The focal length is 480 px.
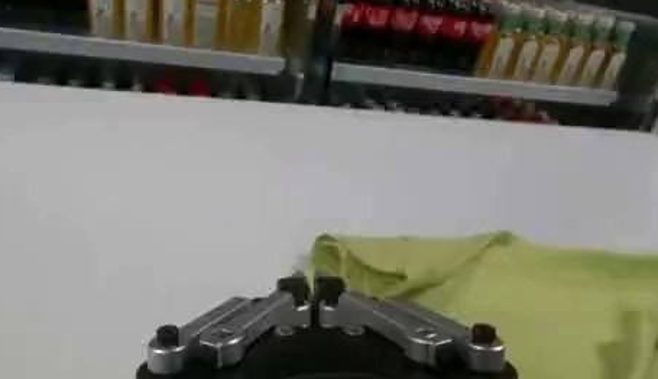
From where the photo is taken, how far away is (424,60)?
1.234 metres

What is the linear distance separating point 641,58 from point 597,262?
1235 mm

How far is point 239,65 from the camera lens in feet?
3.467

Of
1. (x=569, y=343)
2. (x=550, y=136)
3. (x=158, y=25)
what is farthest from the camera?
(x=158, y=25)

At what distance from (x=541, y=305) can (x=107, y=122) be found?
1.375ft

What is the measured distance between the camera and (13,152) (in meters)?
0.380

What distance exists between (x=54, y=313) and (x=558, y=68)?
4.610ft

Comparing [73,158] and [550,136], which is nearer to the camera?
[73,158]

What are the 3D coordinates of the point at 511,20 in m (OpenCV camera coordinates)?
(0.459, -0.430, 1.240)

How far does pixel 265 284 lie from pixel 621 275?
0.937 ft

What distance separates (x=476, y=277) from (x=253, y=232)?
0.546 feet

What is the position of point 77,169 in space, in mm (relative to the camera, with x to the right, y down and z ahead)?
(-211, -16, 380)

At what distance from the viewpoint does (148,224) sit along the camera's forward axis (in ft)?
1.110

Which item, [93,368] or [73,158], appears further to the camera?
[73,158]

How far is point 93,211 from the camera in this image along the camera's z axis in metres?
0.335

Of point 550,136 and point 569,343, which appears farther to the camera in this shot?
point 550,136

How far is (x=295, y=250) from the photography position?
0.351 metres

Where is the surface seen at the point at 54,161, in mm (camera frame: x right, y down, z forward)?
(-234, -24, 383)

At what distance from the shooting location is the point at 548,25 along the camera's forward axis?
1.284 m

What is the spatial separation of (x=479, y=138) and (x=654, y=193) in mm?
210

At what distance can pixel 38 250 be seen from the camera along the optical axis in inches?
11.35

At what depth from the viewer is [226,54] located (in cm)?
103.4

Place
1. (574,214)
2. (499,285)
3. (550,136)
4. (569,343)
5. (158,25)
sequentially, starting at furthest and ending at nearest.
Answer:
1. (158,25)
2. (550,136)
3. (574,214)
4. (499,285)
5. (569,343)
